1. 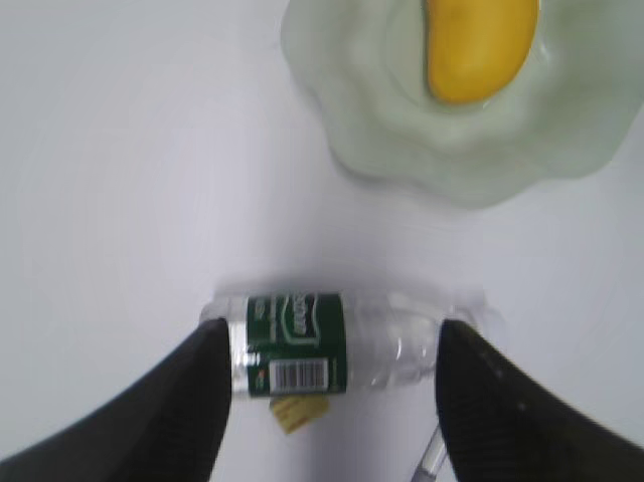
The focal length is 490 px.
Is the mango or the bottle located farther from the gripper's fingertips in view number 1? the mango
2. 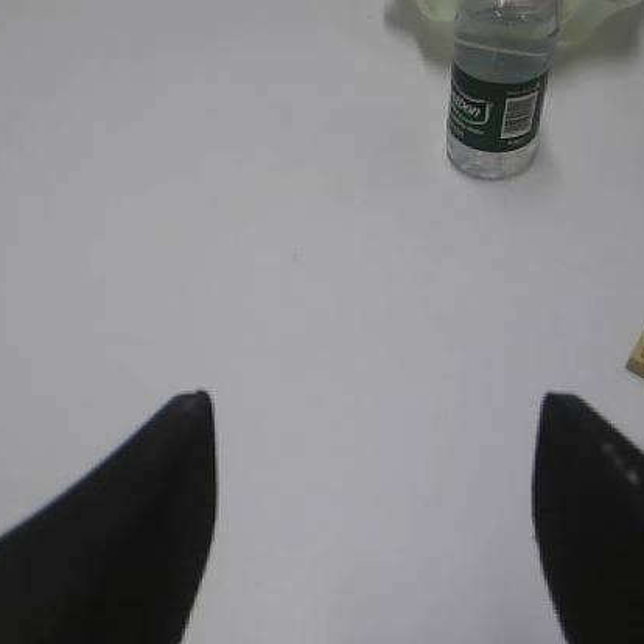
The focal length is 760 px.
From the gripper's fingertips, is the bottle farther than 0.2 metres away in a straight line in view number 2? yes
